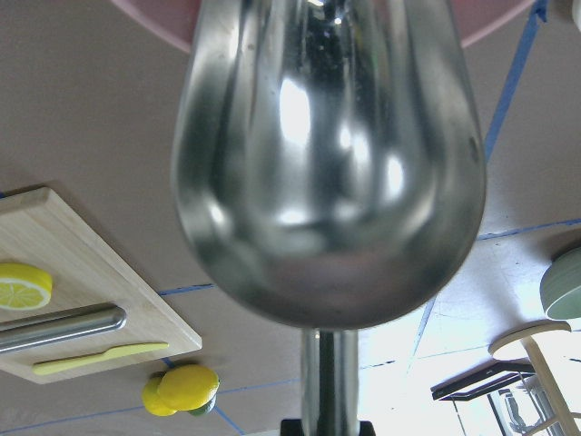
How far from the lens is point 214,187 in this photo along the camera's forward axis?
110mm

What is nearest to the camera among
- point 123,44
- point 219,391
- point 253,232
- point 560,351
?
point 253,232

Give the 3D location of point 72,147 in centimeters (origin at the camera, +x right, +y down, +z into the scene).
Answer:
(-15.4, -4.8, 29.4)

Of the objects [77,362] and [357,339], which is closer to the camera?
[357,339]

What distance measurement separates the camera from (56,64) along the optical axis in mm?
245

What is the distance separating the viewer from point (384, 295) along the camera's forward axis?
4.37 inches

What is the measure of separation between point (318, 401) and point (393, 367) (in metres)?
0.772

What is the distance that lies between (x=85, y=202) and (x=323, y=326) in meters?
0.286

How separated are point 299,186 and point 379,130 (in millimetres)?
23

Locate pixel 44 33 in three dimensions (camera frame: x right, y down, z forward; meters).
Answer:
(-0.136, -0.101, 0.230)

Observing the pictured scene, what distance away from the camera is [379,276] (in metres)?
0.108

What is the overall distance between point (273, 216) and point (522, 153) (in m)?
0.342

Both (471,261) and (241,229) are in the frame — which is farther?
(471,261)

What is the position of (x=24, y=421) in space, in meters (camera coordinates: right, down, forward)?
(-0.487, 0.375, 0.762)

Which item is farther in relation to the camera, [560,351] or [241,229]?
[560,351]

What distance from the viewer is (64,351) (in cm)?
51.3

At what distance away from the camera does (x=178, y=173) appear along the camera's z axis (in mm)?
122

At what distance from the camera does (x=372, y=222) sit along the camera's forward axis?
103 mm

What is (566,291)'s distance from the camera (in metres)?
0.494

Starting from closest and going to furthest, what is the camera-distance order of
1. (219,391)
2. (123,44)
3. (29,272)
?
(123,44), (29,272), (219,391)

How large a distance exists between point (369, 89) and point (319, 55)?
0.014 meters

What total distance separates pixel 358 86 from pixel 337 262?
43mm

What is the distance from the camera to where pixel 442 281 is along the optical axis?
0.386 ft
